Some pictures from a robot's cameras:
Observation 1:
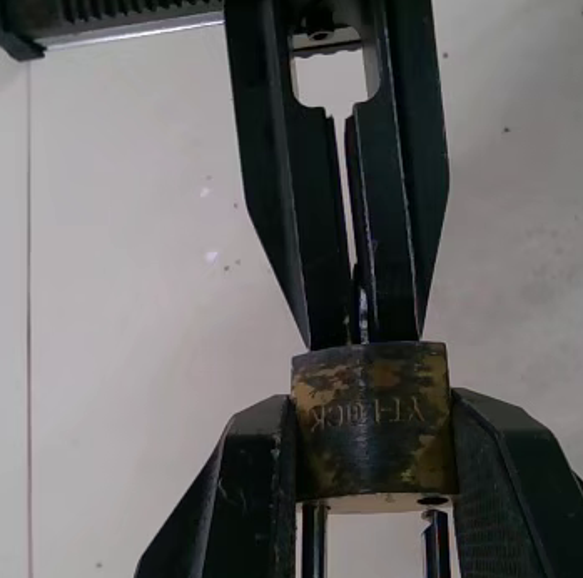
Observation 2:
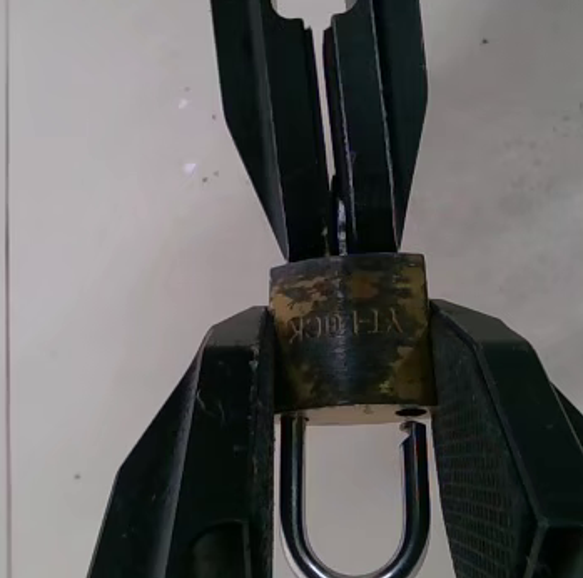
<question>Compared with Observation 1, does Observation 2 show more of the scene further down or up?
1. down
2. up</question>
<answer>1.</answer>
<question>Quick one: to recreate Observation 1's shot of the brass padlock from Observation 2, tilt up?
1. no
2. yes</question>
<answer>2.</answer>
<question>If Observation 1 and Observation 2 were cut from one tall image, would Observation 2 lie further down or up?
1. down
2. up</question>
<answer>1.</answer>
